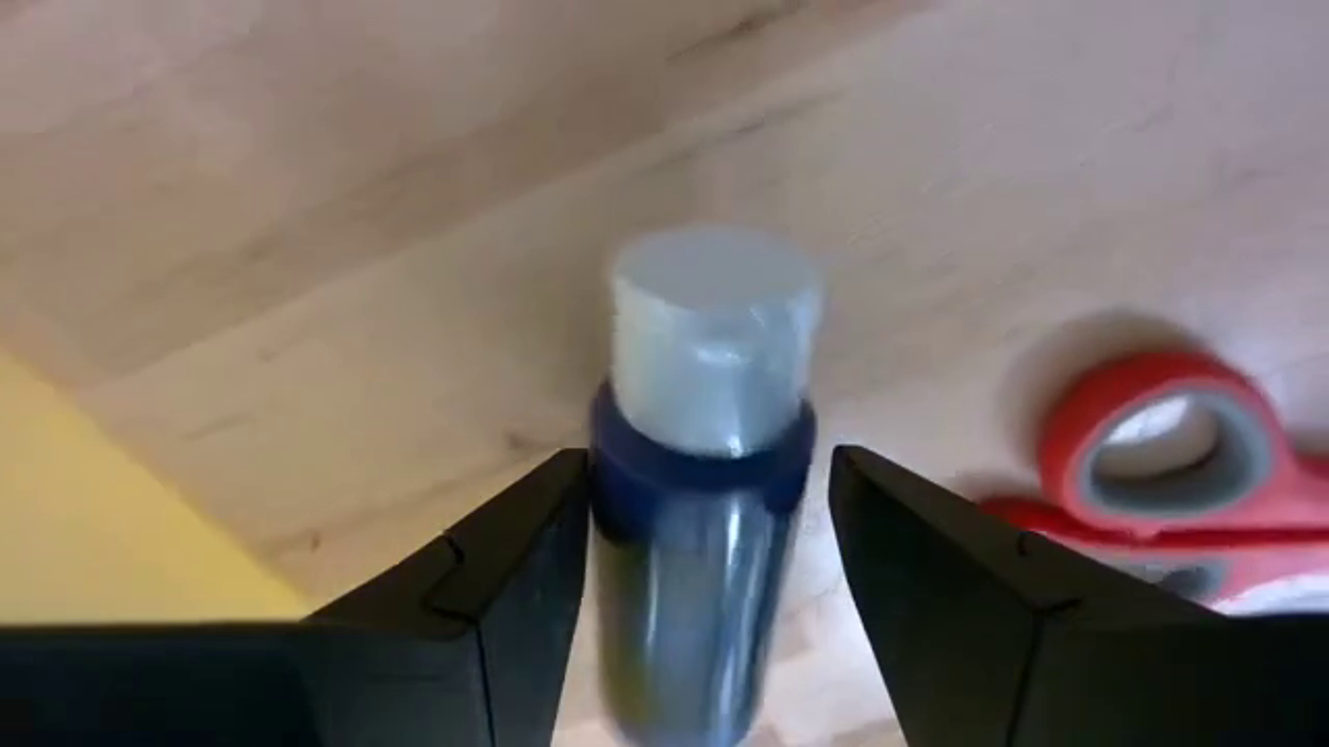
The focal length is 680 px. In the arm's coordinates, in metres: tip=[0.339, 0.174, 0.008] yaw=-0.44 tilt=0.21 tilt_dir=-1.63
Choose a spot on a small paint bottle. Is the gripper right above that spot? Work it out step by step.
Small paint bottle: at (696, 467)
Going straight down, the gripper lands at: (726, 484)
Error right in the image ≈ -0.008 m
Error up in the image ≈ 0.014 m
Image right, in the arm's axes = (cos(yaw), sin(yaw)) = (cos(-0.44), sin(-0.44)) = (0.905, -0.426)
Image up, in the arm's axes = (-sin(yaw), cos(yaw)) = (0.426, 0.905)
Move = error right * image right + error up * image up = -0.008 * (0.905, -0.426) + 0.014 * (0.426, 0.905) = (-0.001, 0.016) m
New position = tip + move = (0.339, 0.174) + (-0.001, 0.016) = (0.338, 0.190) m
Length of the move = sqrt((-0.001)^2 + 0.016^2) = 0.016 m
Lined up (within 0.02 m)? 0.016 < 0.02, so yes
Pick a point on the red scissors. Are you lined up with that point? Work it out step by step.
Red scissors: at (1163, 457)
Going straight down, the gripper lands at: (726, 484)
Error right in the image ≈ 0.093 m
Error up in the image ≈ -0.014 m (measured parallel to the ground, though from here the point appears above the landing spot)
Image right, in the arm's axes = (cos(yaw), sin(yaw)) = (cos(-0.44), sin(-0.44)) = (0.905, -0.426)
Image up, in the arm's axes = (-sin(yaw), cos(yaw)) = (0.426, 0.905)
Move = error right * image right + error up * image up = 0.093 * (0.905, -0.426) + (-0.014) * (0.426, 0.905) = (0.078, -0.052) m
New position = tip + move = (0.339, 0.174) + (0.078, -0.052) = (0.417, 0.122) m
Length of the move = sqrt(0.078^2 + (-0.052)^2) = 0.094 m
Lined up (within 0.02 m)? 0.094 >= 0.02, so no
